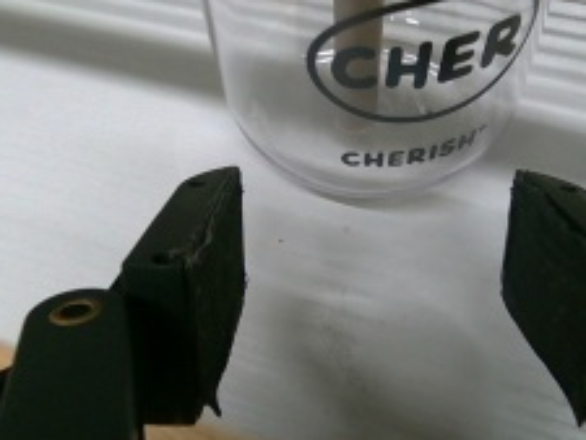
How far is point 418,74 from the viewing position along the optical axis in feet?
0.309

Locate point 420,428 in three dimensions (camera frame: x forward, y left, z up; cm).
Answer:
(10.8, -2.4, -4.0)

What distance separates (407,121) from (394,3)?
2.6cm

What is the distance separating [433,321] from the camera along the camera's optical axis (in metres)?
0.119

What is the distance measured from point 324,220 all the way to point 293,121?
0.104 ft

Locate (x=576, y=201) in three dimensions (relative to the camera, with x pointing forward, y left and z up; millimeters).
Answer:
(81, -42, 3)

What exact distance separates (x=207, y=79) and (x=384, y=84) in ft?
0.272

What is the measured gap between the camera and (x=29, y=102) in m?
0.168

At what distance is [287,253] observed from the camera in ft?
0.431

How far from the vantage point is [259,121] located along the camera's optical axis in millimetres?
119

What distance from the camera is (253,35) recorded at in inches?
3.87

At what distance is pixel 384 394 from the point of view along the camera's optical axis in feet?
0.367

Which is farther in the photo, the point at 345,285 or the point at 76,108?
the point at 76,108

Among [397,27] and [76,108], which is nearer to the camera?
[397,27]

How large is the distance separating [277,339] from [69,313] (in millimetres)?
58

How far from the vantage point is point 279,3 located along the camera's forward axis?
0.291 feet

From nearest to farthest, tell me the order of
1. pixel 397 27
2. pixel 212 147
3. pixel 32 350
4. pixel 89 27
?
pixel 32 350 → pixel 397 27 → pixel 212 147 → pixel 89 27

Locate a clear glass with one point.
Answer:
(371, 40)
